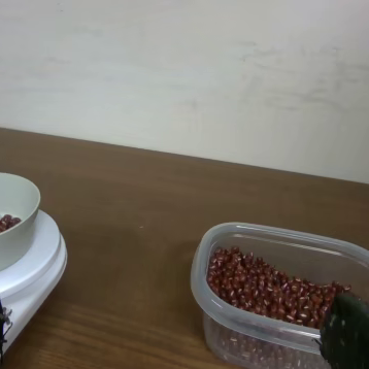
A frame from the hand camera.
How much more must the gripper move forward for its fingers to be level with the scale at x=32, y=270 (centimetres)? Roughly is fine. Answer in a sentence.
For the fingertips to be even with the scale at x=32, y=270, the arm must advance 16 cm.
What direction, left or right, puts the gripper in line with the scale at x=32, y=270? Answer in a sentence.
From the hand's current position, the scale at x=32, y=270 is to the left.
